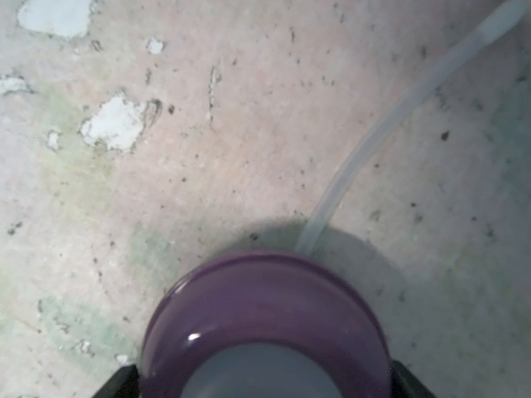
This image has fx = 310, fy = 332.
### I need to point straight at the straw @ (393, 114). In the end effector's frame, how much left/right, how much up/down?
right 4.0 centimeters, then up 6.9 centimeters

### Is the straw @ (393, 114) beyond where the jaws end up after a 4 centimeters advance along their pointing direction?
no

